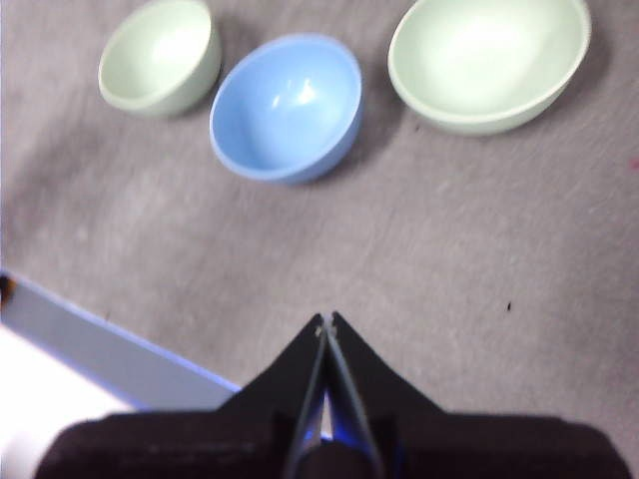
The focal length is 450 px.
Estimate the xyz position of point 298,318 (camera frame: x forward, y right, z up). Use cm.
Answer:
(35.9, -2.4, -6.5)

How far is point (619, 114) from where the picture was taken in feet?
1.07

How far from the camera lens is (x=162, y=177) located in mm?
463

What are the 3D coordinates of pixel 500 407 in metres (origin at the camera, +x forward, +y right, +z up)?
(0.291, 0.111, -0.109)

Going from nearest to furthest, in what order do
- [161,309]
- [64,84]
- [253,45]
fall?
[161,309], [253,45], [64,84]

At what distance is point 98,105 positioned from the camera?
0.54 metres

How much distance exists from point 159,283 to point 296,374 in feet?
1.17

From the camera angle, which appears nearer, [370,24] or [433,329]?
[433,329]

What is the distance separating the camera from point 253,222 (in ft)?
1.33

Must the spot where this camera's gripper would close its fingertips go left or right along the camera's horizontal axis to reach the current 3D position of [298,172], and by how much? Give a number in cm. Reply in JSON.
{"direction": "left", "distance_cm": 2.2}

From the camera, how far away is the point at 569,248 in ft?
1.01

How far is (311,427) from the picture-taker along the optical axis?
0.10 meters

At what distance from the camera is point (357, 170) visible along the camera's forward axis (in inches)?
15.25

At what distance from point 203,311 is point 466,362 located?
0.22 meters

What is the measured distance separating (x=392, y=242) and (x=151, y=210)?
0.25 meters

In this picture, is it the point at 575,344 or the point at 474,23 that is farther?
the point at 474,23

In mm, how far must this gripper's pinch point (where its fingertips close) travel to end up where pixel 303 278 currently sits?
237

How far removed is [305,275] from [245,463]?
31.7 cm

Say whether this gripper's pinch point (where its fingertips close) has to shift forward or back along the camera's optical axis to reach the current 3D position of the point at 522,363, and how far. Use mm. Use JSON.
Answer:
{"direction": "forward", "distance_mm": 161}

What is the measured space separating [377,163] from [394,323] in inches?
5.41

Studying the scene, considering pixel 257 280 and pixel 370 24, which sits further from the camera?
pixel 370 24

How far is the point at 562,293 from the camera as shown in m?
0.30

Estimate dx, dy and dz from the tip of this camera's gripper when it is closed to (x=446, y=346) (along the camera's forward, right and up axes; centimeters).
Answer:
(18.0, 8.3, -5.0)

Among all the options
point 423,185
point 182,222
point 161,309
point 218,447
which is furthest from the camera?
point 182,222

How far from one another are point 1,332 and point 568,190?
1.783 ft

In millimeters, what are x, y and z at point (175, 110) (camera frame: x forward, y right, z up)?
(454, -153, 128)

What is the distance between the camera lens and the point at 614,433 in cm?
26.6
